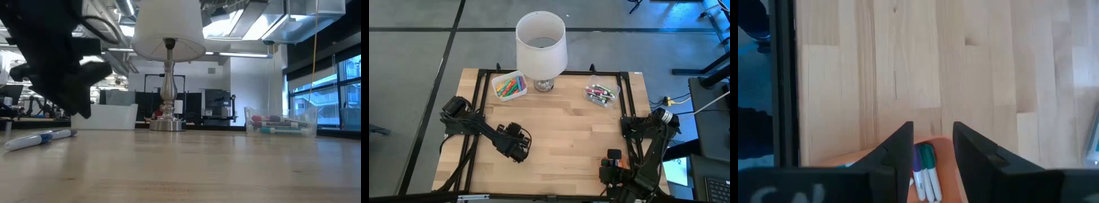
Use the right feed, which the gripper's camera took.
- Give the two-axis move, ignoring depth, that centers the gripper on the orange tray at (944, 155). Roughly is fine.
- 24 mm right and 99 mm down, roughly.
- Would moving the gripper 200 mm in its pointing direction leave it still before the orange tray at (944, 155)?
- Nope
